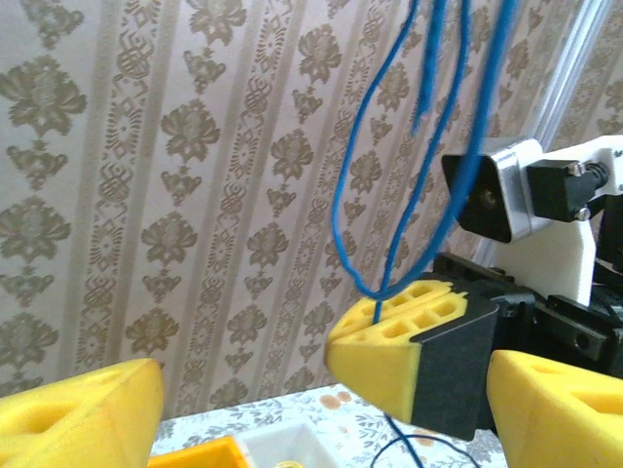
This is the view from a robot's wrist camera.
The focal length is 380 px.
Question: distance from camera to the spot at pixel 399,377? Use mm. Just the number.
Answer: 145

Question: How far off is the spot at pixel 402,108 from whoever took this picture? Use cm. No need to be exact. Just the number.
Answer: 60

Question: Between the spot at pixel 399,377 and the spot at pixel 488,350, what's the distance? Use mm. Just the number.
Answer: 38

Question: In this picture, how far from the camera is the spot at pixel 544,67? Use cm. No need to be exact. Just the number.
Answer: 76

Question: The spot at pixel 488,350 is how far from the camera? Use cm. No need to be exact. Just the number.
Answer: 15

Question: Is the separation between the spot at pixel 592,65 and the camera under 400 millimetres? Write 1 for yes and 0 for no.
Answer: 0

